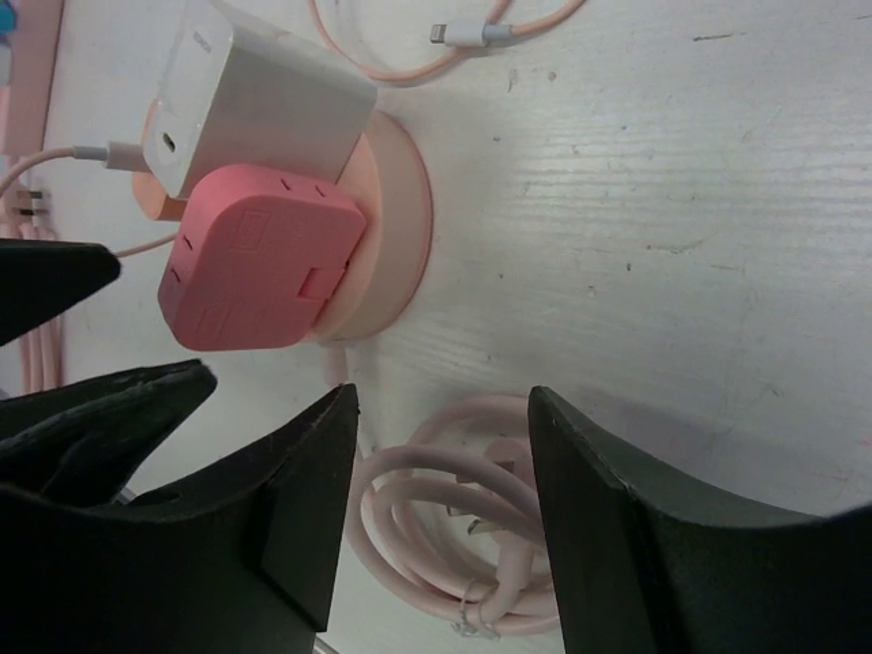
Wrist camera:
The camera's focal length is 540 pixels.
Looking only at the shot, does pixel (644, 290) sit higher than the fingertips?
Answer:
Yes.
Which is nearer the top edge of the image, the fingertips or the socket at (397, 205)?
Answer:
The socket at (397, 205) is closer to the top edge than the fingertips.
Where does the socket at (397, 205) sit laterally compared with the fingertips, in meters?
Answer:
0.017 m to the left.
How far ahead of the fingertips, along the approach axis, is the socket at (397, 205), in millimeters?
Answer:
About 77 mm, forward only.
